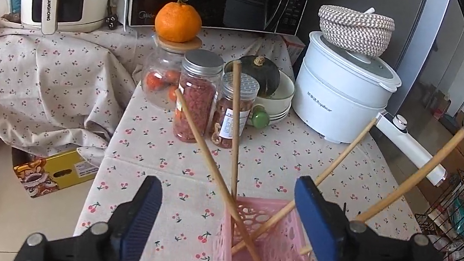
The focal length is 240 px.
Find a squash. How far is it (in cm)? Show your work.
Pixel: (258, 67)
Edge pixels: (250, 55), (274, 91)
Size in the image = sqrt((274 - 250)**2 + (91 - 55)**2) = 43 px
Actual size ~ 8.5 cm
Depth = focal length * actual size / size in the image = 240 * 8.5 / 43 = 47.4 cm
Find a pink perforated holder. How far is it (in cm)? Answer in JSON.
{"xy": [279, 246], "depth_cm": 22.9}
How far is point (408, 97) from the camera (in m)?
0.53
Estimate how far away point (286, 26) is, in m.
0.60
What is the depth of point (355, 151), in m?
0.49
